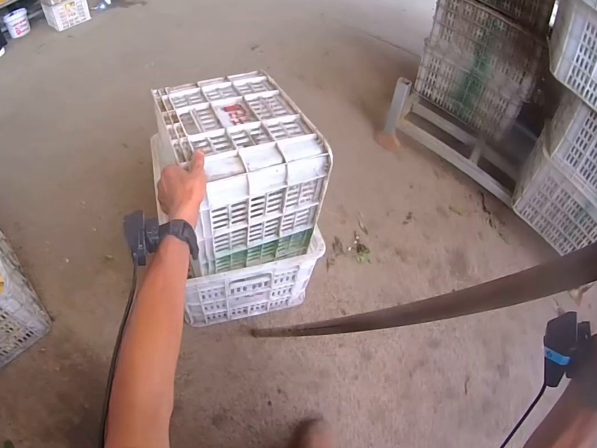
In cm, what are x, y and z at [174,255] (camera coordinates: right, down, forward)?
(-14.4, 3.8, 38.8)

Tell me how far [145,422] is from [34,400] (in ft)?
2.546

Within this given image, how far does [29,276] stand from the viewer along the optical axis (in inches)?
34.78

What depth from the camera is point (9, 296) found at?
609 millimetres

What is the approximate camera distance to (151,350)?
0.996 ft

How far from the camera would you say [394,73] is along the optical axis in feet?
6.551

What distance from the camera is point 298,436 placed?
2.422 feet

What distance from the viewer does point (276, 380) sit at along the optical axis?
82.0 cm

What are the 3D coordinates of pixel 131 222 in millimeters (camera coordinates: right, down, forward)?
(-207, -2, 398)

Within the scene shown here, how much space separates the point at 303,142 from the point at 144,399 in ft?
1.608

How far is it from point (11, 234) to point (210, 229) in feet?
3.077

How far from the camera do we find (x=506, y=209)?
130.3cm

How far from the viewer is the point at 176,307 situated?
0.362 metres

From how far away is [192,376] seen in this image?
0.797m

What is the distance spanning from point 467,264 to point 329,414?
716 mm

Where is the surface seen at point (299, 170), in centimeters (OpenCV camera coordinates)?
(0.4, -9.4, 61.1)
